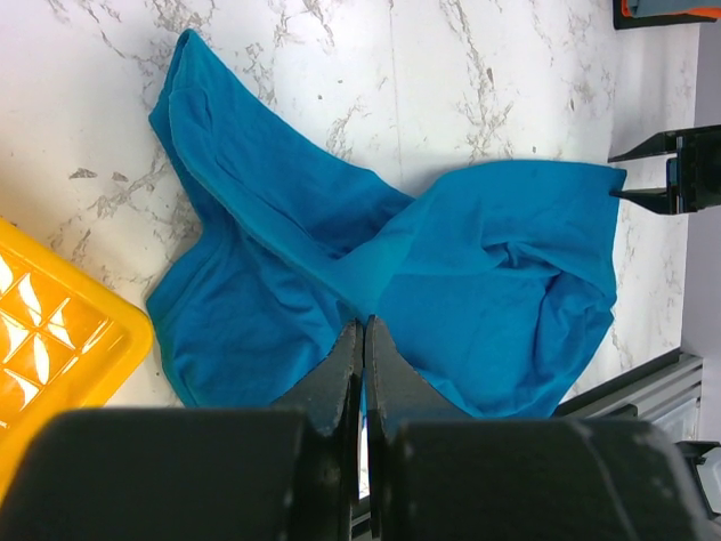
Give me the depth of the spot at x=364, y=163.
(a) 61.8 cm
(b) 22.7 cm
(c) 37.4 cm
(c) 37.4 cm

Is it the case that the spot at x=369, y=174 lies farther from the camera than the spot at x=55, y=134?
(a) No
(b) Yes
(b) Yes

does the spot at x=204, y=381 sit further than 22 cm away from the lens
(a) Yes
(b) No
(a) Yes

the spot at x=511, y=158 or the spot at x=108, y=237 nearer to camera
(a) the spot at x=511, y=158
(b) the spot at x=108, y=237
(b) the spot at x=108, y=237

